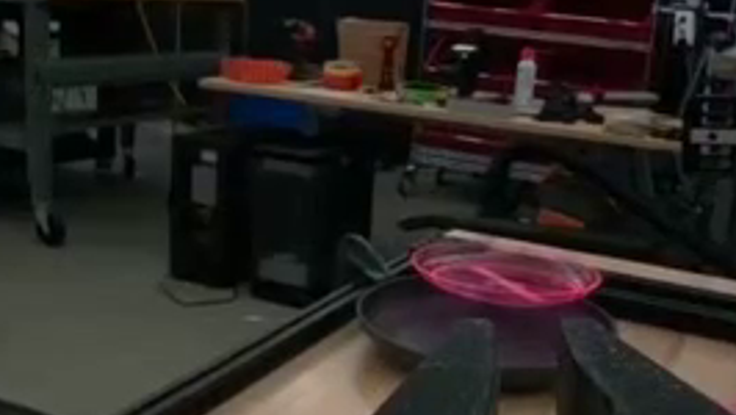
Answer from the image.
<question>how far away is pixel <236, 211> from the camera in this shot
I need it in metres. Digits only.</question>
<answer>3.45</answer>
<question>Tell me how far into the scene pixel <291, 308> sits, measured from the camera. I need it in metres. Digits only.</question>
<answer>3.30</answer>
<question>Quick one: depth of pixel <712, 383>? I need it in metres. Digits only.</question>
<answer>0.64</answer>
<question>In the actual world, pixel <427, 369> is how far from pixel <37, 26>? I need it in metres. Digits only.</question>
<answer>3.91</answer>
